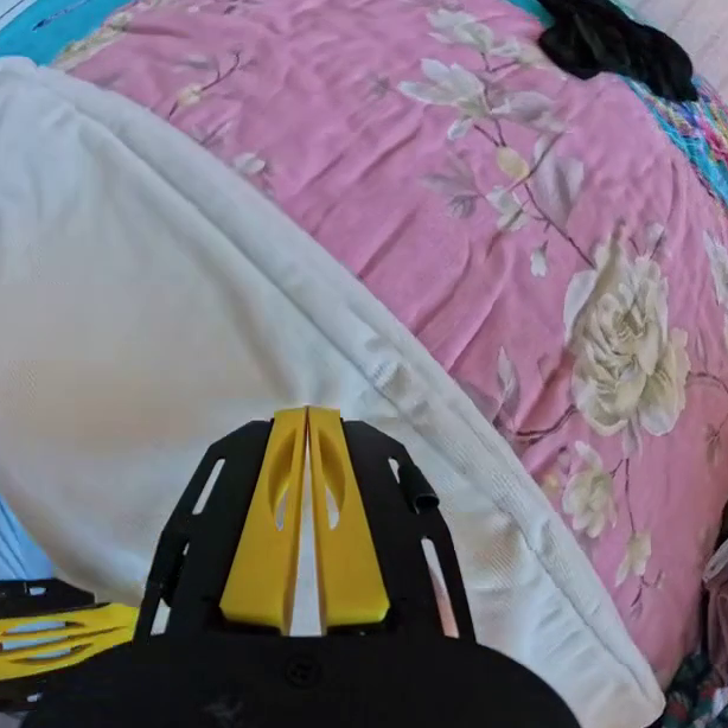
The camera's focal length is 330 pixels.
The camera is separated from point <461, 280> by 19.8cm.
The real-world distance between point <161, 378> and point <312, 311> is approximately 8.5cm.
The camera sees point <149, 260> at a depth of 15.5cm.
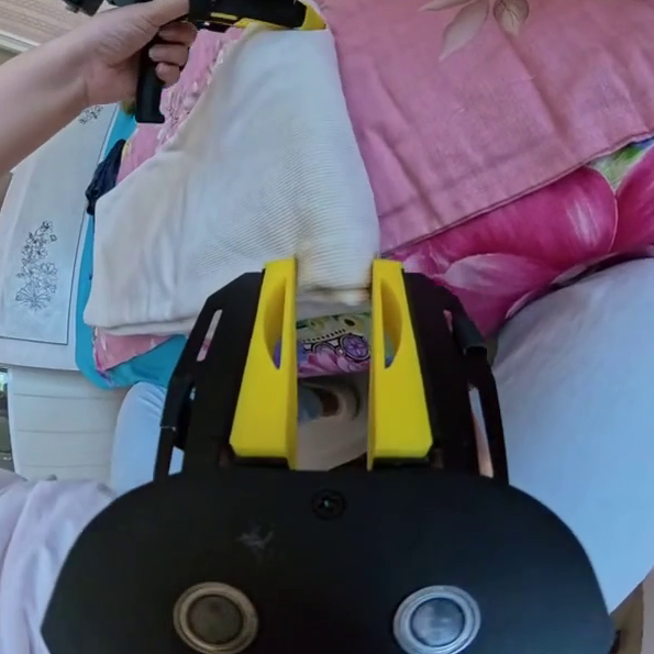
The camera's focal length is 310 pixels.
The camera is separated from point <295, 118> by 15.7cm.
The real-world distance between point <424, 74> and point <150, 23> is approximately 19.6cm.
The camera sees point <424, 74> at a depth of 13.3cm.
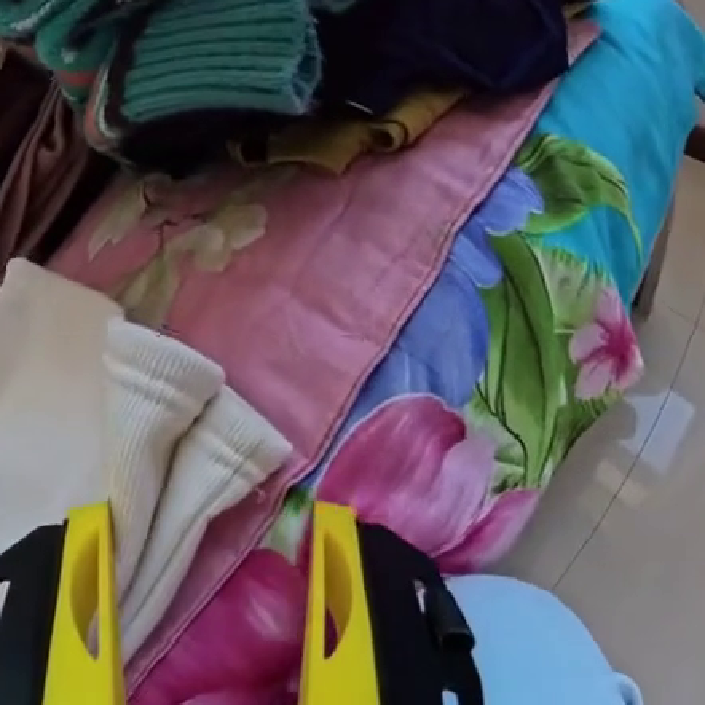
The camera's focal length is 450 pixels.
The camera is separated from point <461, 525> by 16.6cm.
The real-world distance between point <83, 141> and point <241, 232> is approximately 20.9cm.
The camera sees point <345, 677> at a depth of 6.2cm.
